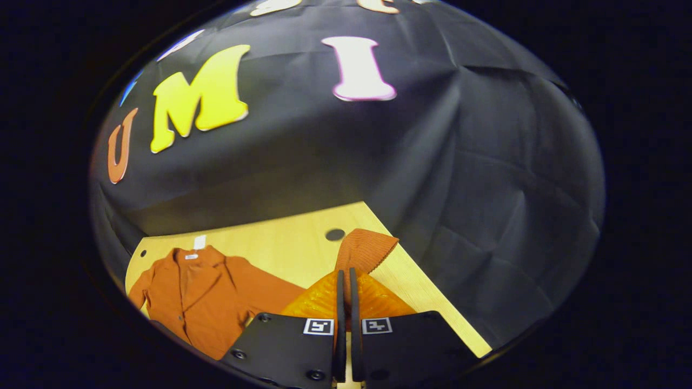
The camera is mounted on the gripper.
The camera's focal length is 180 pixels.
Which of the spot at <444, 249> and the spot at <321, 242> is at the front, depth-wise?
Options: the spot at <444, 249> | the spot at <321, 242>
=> the spot at <321, 242>
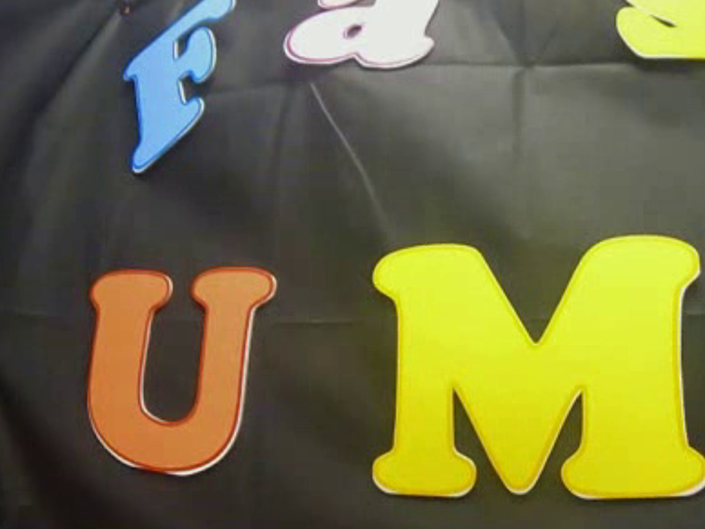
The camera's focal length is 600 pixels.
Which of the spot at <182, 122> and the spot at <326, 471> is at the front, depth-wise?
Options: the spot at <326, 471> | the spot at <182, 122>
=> the spot at <326, 471>
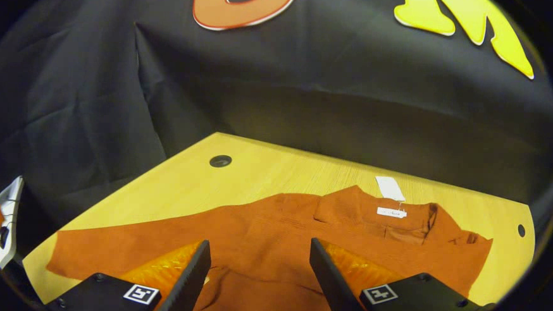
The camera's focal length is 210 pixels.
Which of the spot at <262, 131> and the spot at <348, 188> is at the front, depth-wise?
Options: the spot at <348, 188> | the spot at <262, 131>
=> the spot at <348, 188>
